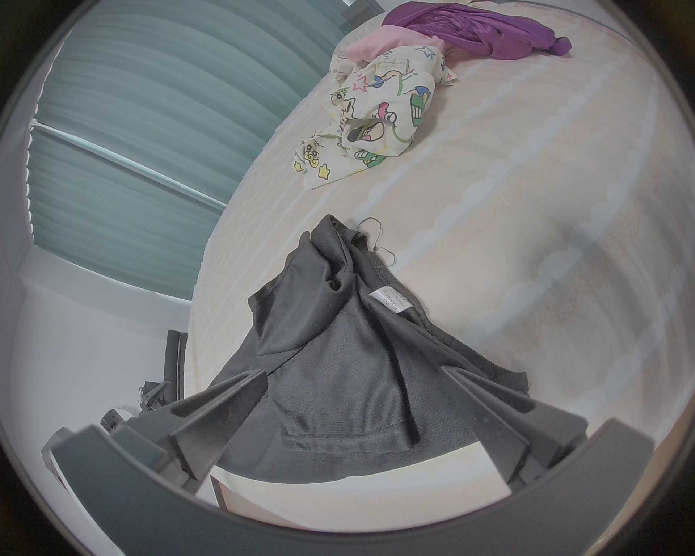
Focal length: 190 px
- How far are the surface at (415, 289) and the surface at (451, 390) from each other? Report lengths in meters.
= 0.077
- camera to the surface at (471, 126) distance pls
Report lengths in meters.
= 0.131
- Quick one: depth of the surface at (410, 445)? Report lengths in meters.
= 0.087
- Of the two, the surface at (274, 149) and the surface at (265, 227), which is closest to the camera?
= surface at (265, 227)
